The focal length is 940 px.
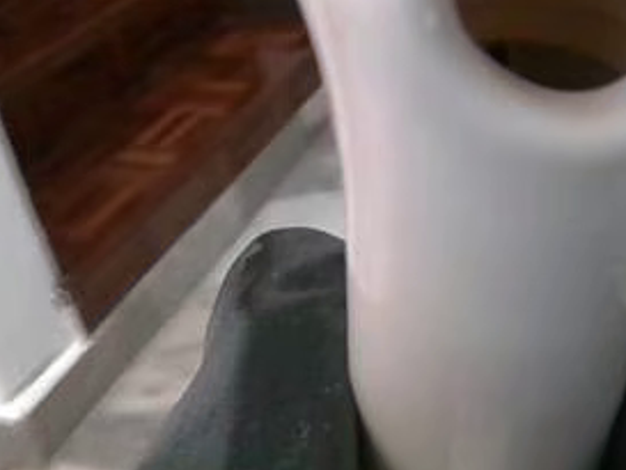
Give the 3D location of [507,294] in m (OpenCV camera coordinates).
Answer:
(0.012, 0.004, 0.057)

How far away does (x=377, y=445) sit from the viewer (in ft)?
0.226

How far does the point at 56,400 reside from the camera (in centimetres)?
120.3

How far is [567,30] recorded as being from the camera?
0.064 m

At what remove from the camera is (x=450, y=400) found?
0.064m

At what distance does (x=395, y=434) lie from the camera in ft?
0.220

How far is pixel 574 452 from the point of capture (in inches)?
2.63

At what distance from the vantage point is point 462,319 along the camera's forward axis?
2.33 inches

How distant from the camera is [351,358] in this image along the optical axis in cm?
6.9

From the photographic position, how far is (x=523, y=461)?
67 millimetres
